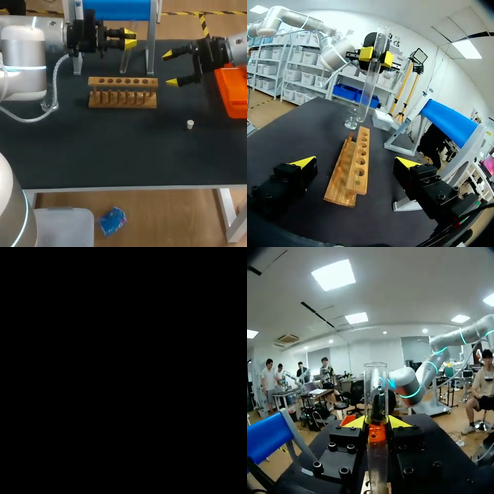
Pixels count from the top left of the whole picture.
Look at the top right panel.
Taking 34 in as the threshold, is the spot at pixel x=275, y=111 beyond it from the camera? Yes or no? yes
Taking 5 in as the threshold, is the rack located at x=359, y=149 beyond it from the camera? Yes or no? yes
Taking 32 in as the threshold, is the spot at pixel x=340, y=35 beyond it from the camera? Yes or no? yes
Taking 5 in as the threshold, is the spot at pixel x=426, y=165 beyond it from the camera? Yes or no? no
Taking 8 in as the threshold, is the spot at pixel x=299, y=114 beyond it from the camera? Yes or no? yes
